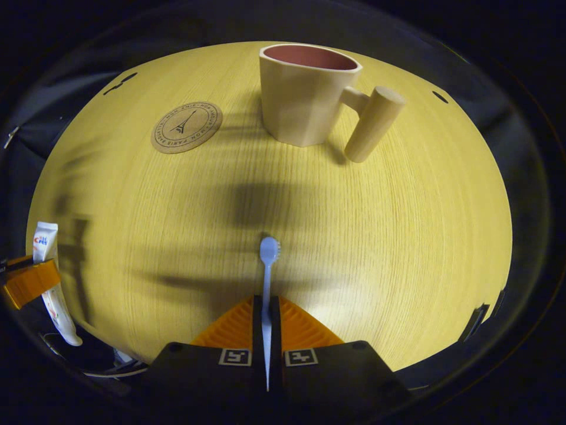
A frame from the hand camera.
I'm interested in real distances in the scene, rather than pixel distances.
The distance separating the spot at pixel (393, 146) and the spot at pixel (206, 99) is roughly 0.253 metres.
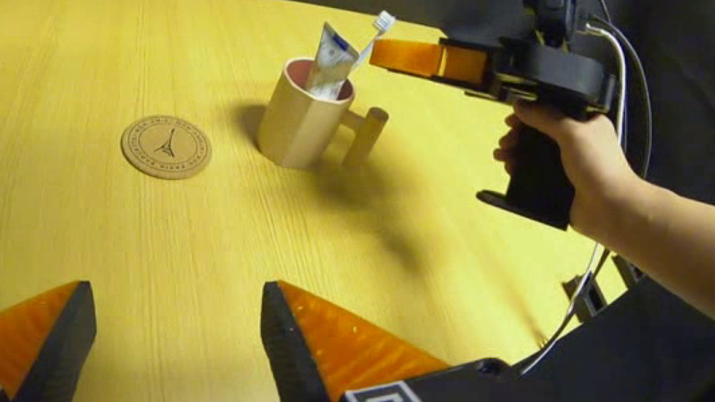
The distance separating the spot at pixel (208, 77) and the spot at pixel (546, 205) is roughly 0.391 metres.
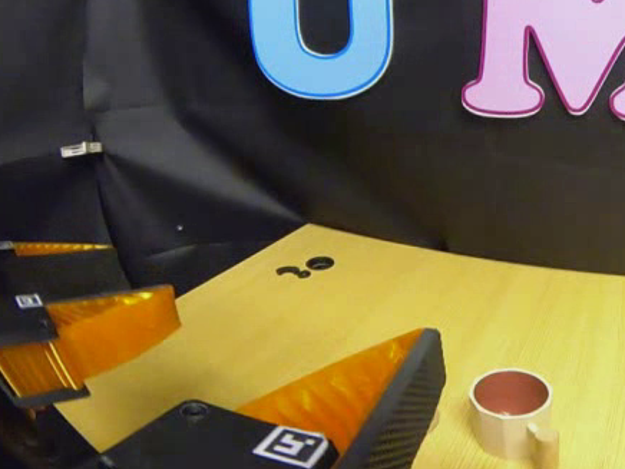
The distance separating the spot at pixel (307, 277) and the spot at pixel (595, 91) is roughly 0.602 metres.
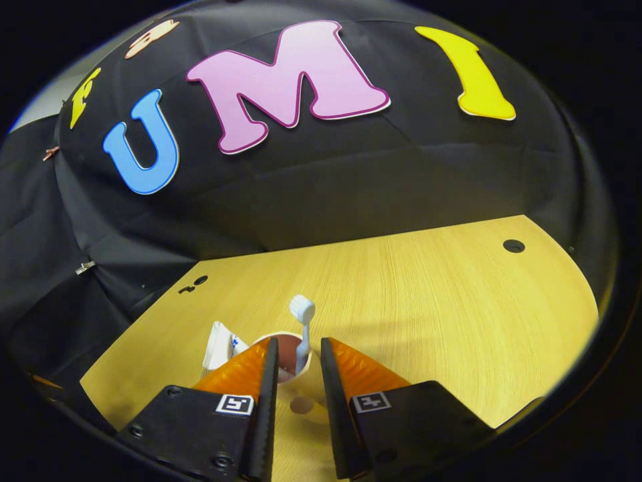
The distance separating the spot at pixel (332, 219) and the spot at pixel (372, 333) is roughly 0.315 metres.
